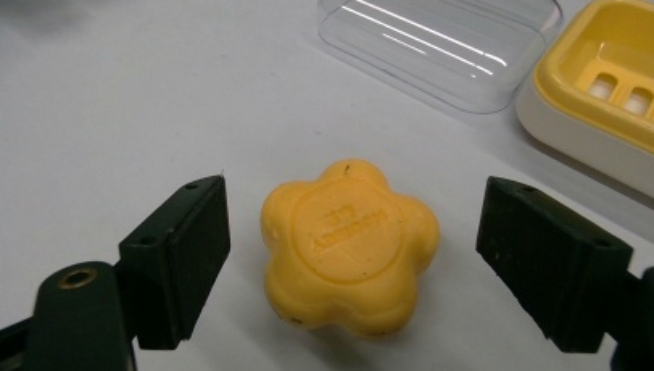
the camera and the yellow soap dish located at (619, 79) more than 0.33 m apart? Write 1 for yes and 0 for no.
0
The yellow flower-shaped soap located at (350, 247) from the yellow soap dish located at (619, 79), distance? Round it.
Somewhere around 0.18 m.
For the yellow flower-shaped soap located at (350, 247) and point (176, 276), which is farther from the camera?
the yellow flower-shaped soap located at (350, 247)
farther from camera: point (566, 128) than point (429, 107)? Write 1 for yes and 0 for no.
0
